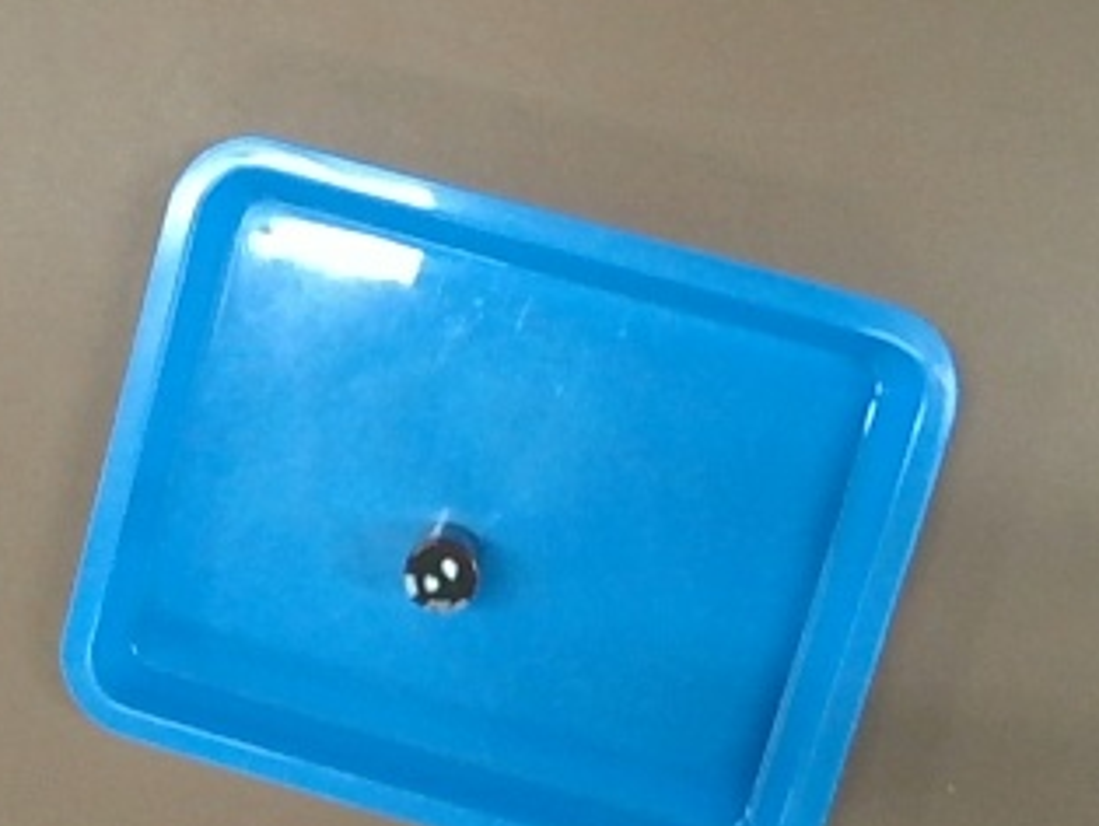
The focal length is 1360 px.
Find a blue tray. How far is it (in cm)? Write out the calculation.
Pixel: (680, 446)
Edges: (118, 419), (884, 628)
Apparent size = √((884 - 118)² + (628 - 419)²) = 794 px
True size ≈ 33.3 cm
Distance from the camera = focal length · true size / apparent size = 1360 · 33.3 / 794 = 57.0 cm
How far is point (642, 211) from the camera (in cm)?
58.2
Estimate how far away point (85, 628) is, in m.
0.589
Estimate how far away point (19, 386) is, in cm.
61.0
